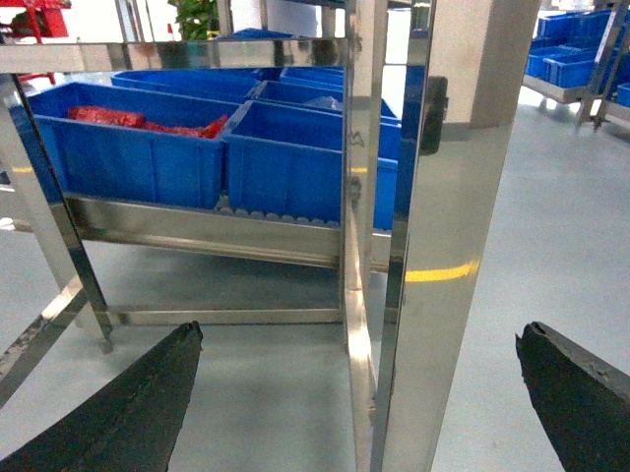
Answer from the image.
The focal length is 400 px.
- range to point 144,117: 109 cm.
- depth excess of point 335,100 over point 354,279: 65 cm.
- the steel table leg at 443,226 vs point 97,348 nearer camera: The steel table leg at 443,226.
- farther target (point 435,384, point 92,425): Point 435,384.
- point 283,112 depth (from camera): 111 cm.
- spatial distance point 92,425 to the steel table leg at 443,226: 16 cm.
